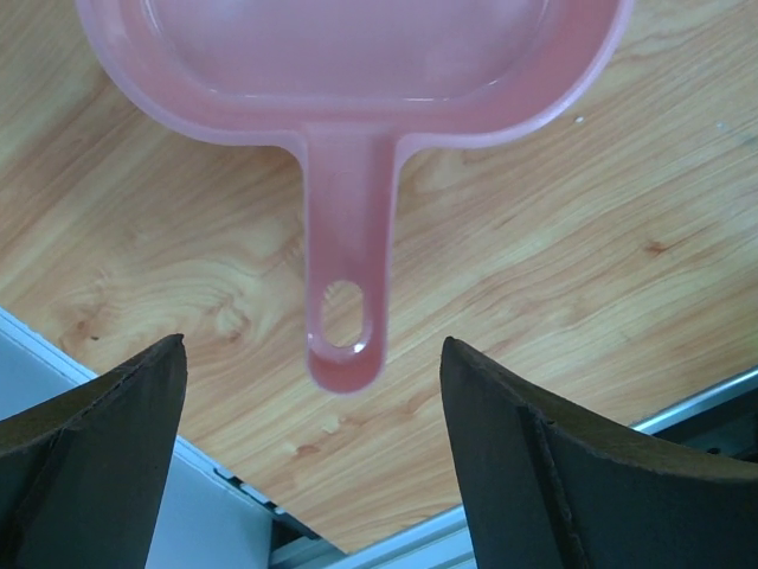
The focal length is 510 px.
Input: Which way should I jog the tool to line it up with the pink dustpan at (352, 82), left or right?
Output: right
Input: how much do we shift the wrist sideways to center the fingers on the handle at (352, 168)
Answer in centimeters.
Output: right: 1.1 cm
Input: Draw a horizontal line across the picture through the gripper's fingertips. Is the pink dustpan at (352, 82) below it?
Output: no
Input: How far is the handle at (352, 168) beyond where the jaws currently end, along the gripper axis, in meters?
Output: 0.034 m
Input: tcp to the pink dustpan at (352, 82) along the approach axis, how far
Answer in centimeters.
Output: 7.2 cm
